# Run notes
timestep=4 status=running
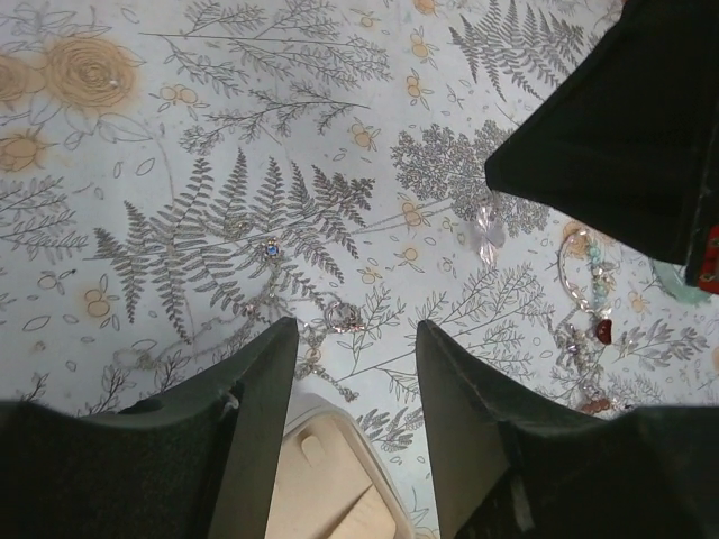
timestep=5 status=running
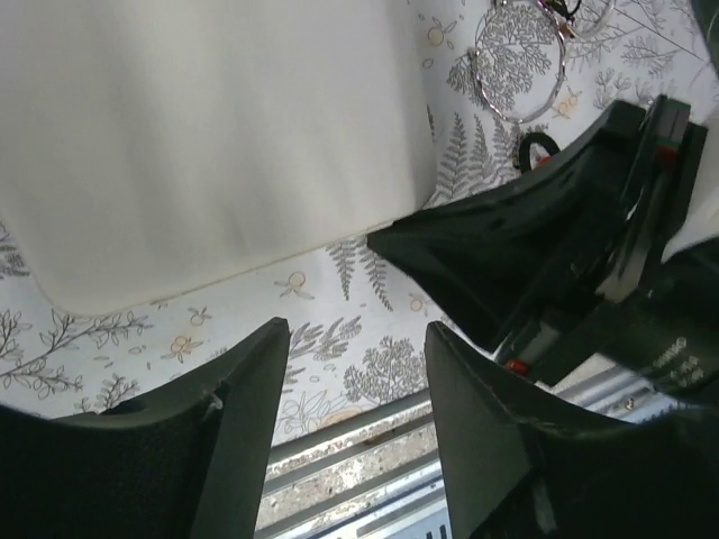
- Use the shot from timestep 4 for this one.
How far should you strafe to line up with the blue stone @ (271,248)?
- Left by 4.6cm
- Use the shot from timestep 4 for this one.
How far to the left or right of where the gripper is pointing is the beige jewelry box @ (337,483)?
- Left by 0.7cm
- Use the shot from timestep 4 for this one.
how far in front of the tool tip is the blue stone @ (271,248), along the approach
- ~8.4cm
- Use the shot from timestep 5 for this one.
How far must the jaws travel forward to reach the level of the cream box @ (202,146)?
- ~4.6cm
